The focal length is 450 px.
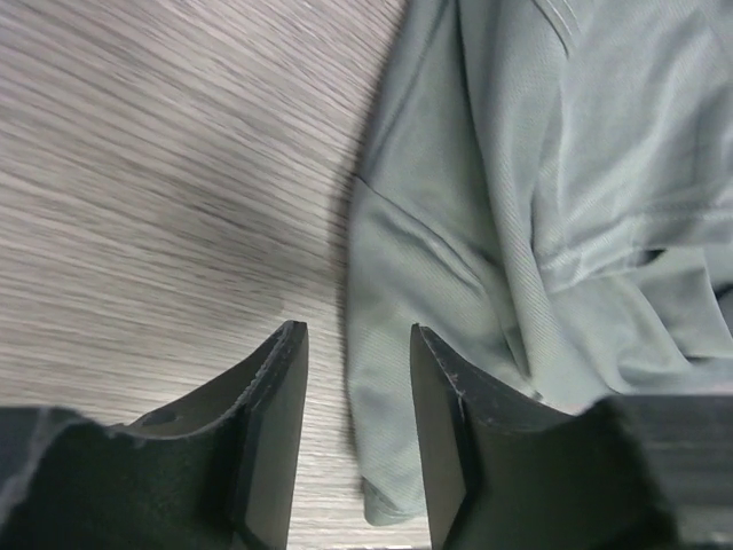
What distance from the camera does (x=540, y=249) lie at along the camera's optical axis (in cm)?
19.3

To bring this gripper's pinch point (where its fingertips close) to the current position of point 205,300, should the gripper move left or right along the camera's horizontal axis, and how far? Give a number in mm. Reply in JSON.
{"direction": "left", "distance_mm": 50}

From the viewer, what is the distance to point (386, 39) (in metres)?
0.15

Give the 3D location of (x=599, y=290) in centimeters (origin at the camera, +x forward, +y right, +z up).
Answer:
(22.7, 11.8, -0.7)

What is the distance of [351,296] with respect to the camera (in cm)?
17.2

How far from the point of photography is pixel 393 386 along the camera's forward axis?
191mm

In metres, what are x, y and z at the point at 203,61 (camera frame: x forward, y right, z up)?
(0.125, -0.046, 0.061)

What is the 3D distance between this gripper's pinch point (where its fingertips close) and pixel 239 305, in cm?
4.1

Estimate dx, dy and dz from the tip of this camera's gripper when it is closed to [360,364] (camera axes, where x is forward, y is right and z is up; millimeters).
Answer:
(32, 0, -17)

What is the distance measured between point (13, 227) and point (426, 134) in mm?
129

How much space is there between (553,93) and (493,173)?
3.6 cm

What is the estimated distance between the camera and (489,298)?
20.1 cm

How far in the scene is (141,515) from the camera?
1.79 inches

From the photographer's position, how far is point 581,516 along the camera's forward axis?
0.04 meters

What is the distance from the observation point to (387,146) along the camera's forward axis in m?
0.16

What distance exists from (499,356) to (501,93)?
0.12 metres

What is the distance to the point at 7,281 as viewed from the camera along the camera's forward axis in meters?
0.12

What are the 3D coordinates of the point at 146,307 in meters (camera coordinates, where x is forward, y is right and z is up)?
(0.139, -0.069, -0.009)

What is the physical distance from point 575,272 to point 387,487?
13.0 cm

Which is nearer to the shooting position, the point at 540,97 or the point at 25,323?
the point at 25,323

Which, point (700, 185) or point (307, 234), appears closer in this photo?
point (307, 234)

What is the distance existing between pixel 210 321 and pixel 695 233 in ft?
0.78

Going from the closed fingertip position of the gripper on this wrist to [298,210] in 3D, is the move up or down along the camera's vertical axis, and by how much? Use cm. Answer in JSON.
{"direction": "up", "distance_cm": 4.1}

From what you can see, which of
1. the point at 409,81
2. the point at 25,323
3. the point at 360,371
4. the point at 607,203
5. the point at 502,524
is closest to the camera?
the point at 502,524

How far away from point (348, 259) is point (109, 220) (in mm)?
78

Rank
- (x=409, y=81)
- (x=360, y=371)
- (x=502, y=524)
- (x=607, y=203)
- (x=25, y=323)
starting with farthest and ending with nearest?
(x=607, y=203) → (x=360, y=371) → (x=409, y=81) → (x=25, y=323) → (x=502, y=524)

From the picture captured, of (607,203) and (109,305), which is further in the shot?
(607,203)
